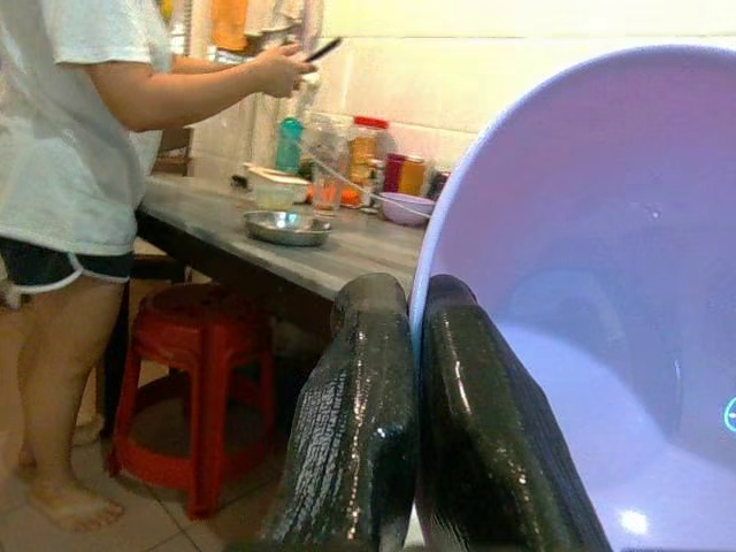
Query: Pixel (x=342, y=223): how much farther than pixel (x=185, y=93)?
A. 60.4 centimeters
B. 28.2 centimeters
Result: B
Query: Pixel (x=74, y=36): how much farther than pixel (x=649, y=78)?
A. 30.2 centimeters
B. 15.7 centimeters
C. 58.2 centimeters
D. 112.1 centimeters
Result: C
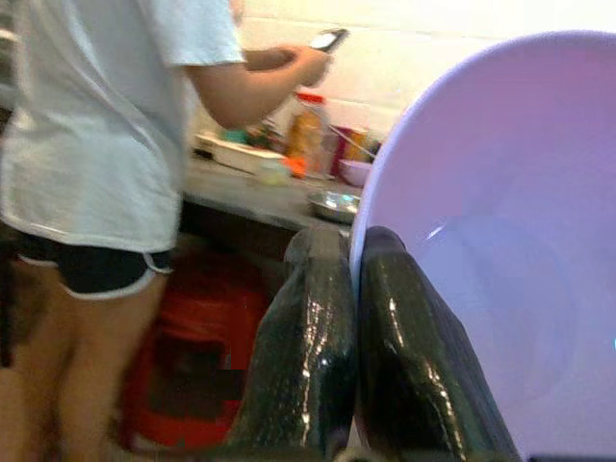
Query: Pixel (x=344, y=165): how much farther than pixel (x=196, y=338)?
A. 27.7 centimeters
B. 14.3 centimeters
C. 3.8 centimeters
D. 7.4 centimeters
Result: A
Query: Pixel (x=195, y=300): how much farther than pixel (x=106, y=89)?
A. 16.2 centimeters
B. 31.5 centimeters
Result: B
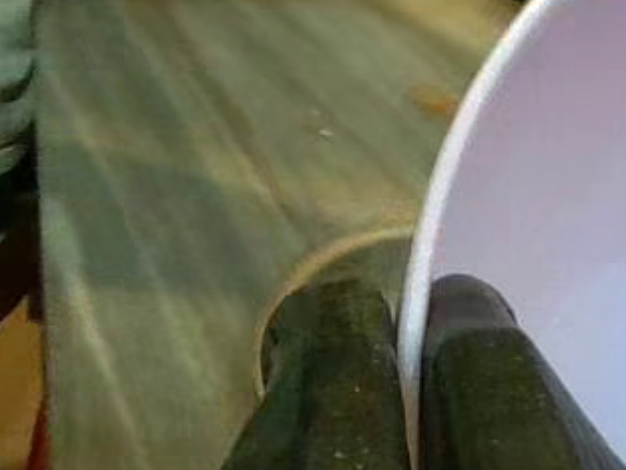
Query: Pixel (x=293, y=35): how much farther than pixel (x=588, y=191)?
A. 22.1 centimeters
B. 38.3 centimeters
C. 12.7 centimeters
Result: B
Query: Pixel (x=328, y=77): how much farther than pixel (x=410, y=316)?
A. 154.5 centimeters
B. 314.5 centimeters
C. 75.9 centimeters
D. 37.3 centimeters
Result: D
